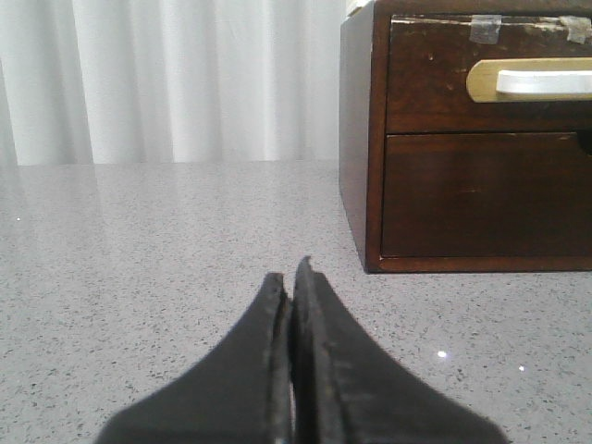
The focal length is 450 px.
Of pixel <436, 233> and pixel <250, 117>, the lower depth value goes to pixel <436, 233>.
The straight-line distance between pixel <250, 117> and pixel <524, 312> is 55.6 centimetres.
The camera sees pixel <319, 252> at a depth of 41.3 centimetres.
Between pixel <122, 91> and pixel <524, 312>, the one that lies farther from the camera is pixel <122, 91>.
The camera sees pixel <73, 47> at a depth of 73.0 centimetres.
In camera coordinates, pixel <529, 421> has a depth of 22.5 centimetres.
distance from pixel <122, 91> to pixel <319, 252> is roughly 51.1 centimetres
